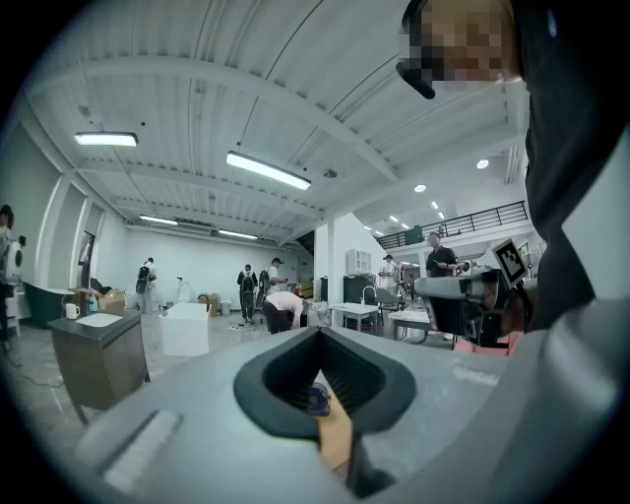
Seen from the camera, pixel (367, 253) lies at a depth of 470.4 cm.
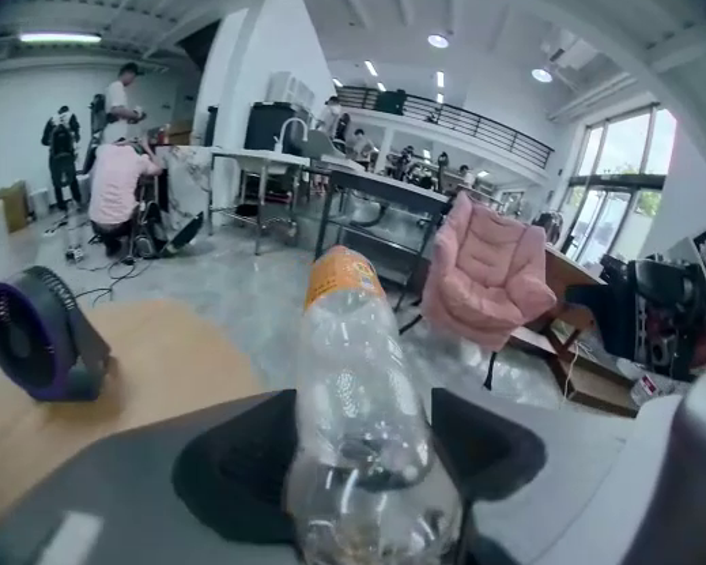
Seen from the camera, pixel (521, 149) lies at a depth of 447.5 cm.
